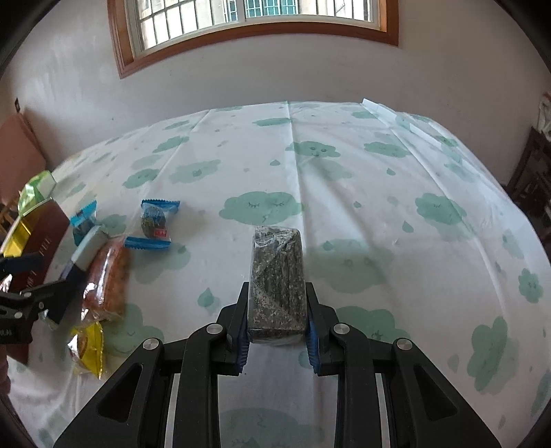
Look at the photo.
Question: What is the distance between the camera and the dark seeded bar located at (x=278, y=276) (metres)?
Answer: around 0.098 m

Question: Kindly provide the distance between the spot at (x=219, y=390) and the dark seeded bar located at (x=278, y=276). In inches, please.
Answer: around 3.0 in

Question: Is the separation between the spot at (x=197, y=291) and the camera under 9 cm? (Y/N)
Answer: N

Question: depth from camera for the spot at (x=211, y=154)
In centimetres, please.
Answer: around 26.0 cm

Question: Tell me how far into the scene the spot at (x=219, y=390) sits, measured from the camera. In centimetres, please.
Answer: around 9.3 cm

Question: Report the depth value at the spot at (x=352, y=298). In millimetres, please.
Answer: around 125 mm

